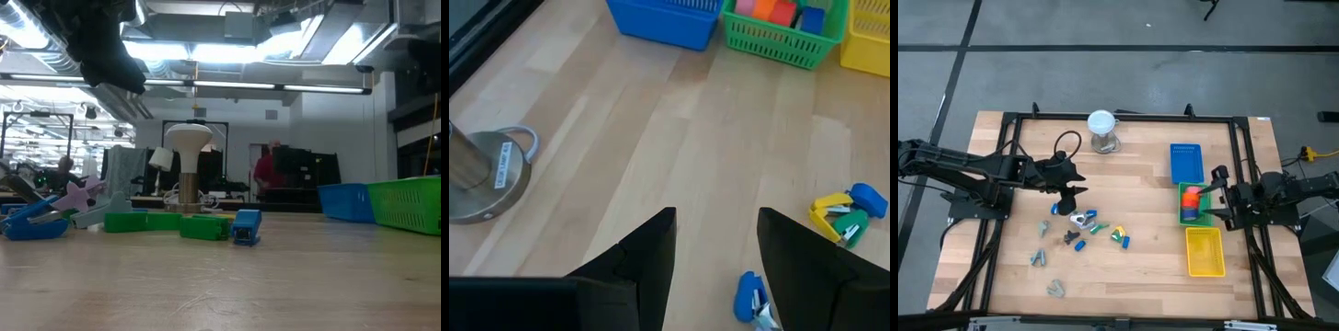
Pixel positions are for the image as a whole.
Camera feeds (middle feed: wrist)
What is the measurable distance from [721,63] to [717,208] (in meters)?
0.215

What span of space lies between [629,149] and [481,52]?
252 millimetres

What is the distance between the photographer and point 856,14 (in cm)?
42.0

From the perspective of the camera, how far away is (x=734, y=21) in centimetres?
37.5

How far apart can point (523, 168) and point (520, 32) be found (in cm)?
24.6

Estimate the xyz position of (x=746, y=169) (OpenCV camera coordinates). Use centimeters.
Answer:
(8.3, 0.4, 31.6)

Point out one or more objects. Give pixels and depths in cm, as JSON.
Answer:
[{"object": "blue stapler", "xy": [748, 296], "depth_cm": 23.7}]

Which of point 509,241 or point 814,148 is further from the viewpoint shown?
point 814,148

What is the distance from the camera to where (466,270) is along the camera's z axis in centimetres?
26.6

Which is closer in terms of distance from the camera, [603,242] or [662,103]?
[603,242]

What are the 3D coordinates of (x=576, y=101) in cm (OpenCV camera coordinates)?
(-11.2, -7.8, 37.0)

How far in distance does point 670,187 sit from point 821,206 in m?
0.148

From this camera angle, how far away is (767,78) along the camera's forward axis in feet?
1.272

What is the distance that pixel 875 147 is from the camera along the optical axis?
1.077 feet

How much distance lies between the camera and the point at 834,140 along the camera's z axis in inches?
13.17

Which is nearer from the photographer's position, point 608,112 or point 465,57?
point 608,112

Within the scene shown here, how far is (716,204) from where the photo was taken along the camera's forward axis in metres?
0.292

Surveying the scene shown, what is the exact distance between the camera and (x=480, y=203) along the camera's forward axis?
28.1 centimetres
